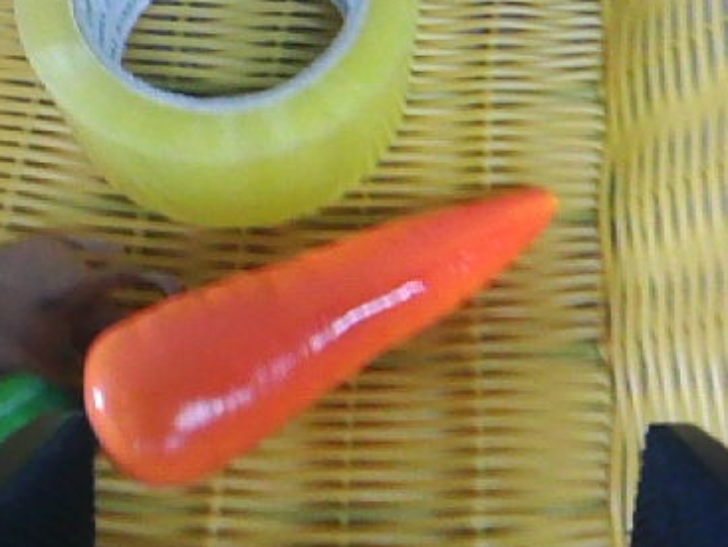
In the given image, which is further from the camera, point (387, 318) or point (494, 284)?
point (494, 284)

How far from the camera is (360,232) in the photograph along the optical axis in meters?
0.268

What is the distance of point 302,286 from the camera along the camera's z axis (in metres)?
0.251

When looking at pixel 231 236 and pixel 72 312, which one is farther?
pixel 231 236

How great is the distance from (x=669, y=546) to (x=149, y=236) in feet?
0.698

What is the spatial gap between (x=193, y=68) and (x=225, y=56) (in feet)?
0.036

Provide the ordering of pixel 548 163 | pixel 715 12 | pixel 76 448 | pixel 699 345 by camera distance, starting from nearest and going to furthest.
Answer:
1. pixel 76 448
2. pixel 699 345
3. pixel 715 12
4. pixel 548 163

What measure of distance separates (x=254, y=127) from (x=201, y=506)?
9.9 cm

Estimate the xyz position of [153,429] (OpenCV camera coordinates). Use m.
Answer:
(-0.049, 0.036, 0.227)

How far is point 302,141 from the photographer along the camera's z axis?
252 mm

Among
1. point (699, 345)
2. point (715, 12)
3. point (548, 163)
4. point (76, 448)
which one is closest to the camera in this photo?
point (76, 448)

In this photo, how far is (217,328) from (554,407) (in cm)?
9.6

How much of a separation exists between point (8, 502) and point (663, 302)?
20.5 centimetres

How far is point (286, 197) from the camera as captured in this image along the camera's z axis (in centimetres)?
27.4

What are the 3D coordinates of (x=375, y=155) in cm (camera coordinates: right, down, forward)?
(0.4, -3.5, 28.8)

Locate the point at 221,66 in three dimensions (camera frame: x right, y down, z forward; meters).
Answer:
(-0.046, -0.066, 0.311)

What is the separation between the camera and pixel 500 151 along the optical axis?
0.978 feet

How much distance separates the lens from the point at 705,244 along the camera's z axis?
253mm

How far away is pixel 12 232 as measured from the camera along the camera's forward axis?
288 mm

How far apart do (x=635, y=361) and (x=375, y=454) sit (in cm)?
7.5

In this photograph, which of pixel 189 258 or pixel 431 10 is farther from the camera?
pixel 431 10

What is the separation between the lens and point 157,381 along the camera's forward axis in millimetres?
230

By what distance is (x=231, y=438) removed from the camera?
0.773 feet
